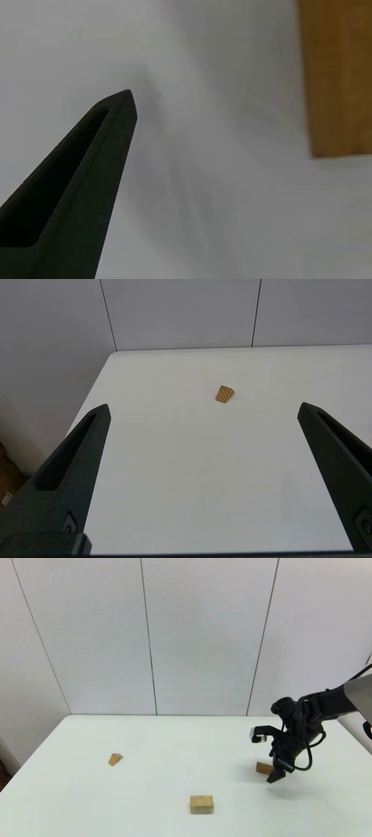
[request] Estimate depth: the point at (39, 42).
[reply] About 15.9 cm from the camera.
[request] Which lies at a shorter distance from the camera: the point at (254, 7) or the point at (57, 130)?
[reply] The point at (254, 7) is closer to the camera.
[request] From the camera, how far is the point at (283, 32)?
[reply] 14.2 cm, roughly.
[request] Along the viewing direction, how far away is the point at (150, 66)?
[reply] Looks like 15.5 cm.
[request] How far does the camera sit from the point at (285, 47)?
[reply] It's 14.4 cm away.
